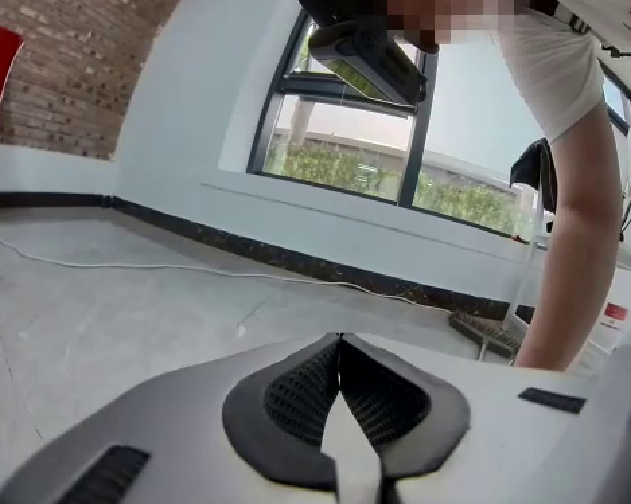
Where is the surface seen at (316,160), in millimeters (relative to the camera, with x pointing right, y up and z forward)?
(1, 542, 1126)

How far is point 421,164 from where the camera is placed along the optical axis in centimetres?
98.0

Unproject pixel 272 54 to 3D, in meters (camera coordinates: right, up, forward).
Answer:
(-0.285, 1.138, 0.864)

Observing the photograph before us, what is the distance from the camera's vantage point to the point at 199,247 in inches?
34.16

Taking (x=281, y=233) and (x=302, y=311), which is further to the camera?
(x=281, y=233)

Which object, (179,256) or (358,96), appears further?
(358,96)

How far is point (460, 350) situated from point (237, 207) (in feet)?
3.244

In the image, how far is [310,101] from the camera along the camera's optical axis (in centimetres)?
106.6

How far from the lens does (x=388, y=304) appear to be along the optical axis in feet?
2.347

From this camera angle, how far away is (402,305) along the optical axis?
28.45 inches

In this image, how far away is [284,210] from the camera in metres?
0.823

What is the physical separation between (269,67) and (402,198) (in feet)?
3.579

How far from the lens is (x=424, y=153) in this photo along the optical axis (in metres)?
0.964

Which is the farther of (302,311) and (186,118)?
(186,118)

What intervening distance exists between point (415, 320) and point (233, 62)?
147.2 cm

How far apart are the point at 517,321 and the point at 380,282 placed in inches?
23.80

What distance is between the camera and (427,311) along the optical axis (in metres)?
0.707
